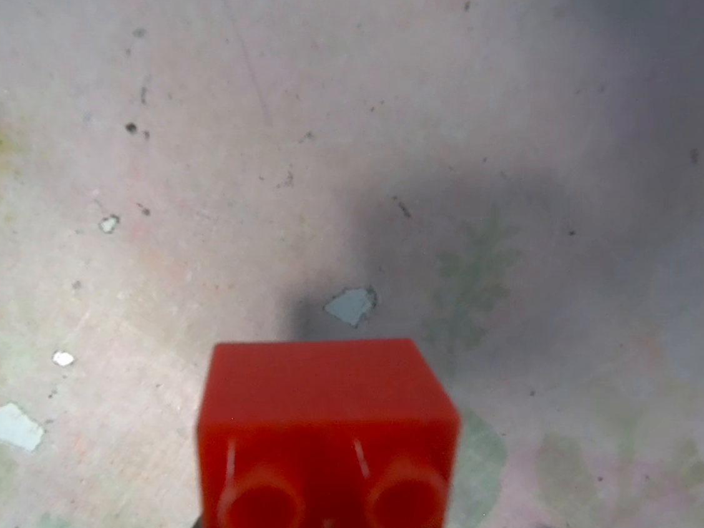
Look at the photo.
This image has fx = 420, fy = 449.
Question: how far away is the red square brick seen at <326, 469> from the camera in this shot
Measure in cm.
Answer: 5.6 centimeters.

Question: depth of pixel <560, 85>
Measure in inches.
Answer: 4.2 inches.

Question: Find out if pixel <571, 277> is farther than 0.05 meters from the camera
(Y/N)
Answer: Y.

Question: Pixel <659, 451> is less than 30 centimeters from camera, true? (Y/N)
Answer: Y.

